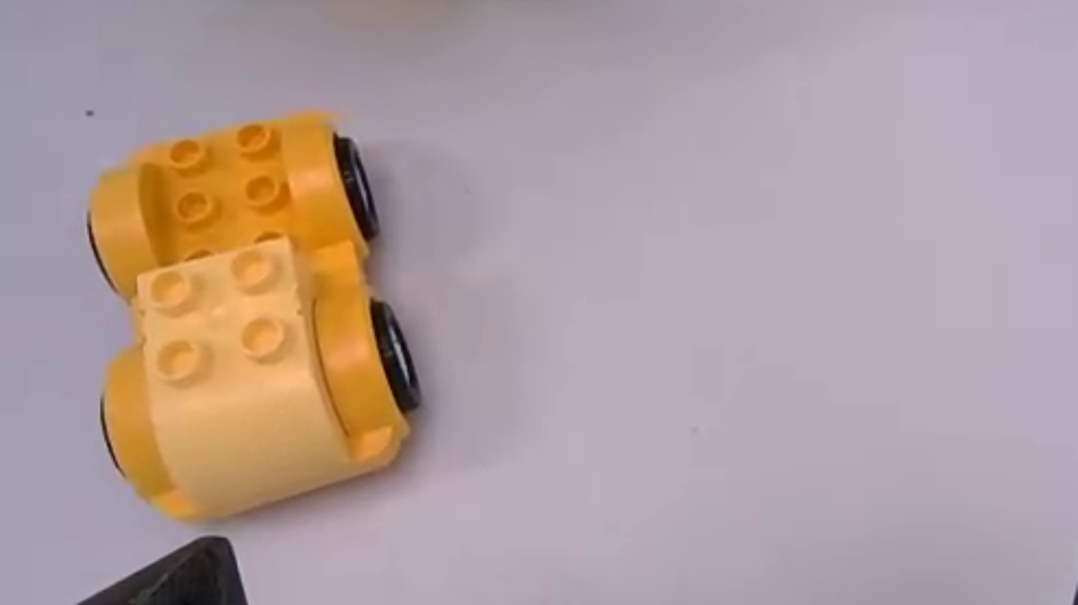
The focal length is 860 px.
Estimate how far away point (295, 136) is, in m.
0.203
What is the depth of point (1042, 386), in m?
0.218
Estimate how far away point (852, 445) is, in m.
0.209
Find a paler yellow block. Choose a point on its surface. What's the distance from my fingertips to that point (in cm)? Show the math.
Where the fingertips would meet: at (664, 582), depth ≈ 9.5 cm
Paler yellow block: at (266, 388), depth ≈ 16.8 cm
Forward = object depth - fingertip depth = 16.8 - 9.5 = 7.3 cm
Right of the fingertips ≈ -7.8 cm
Down from the fingertips ≈ -1.1 cm
Straight-line distance = sqrt(forward^2 + right^2 + down^2) = sqrt(7.3^2 + (-7.8)^2 + (-1.1)^2) = 10.7 cm
